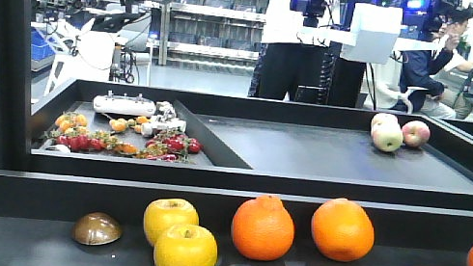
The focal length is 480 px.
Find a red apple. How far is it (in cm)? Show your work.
Location: (416, 133)
Edges: (416, 120), (416, 146)
Apparent span = 146 - 120 = 26 px
Physical span ≈ 7.9 cm
Distance = focal length · physical span / apparent span = 480 · 7.9 / 26 = 145.8 cm
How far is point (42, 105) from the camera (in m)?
1.13
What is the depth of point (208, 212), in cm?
76.9
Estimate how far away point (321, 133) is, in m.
1.52
